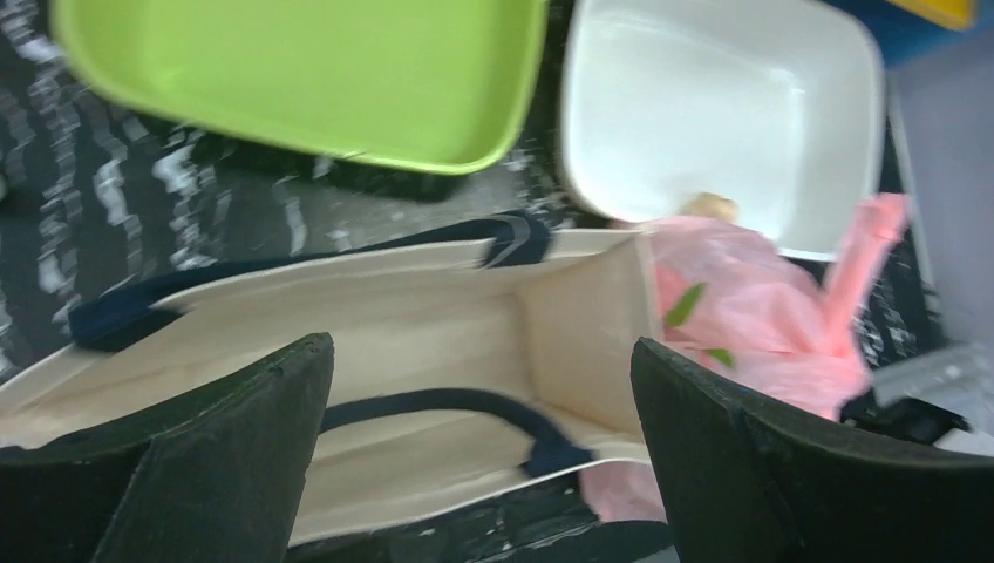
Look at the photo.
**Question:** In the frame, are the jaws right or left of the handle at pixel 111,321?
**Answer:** right

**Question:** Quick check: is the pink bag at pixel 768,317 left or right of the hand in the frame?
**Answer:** right

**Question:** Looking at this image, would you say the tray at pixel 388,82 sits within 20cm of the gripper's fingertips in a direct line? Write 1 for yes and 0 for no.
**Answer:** 0

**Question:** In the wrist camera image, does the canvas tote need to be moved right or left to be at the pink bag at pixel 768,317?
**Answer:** right

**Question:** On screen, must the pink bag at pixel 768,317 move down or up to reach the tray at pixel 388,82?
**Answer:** up

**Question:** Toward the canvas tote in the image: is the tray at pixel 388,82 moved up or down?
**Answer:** down

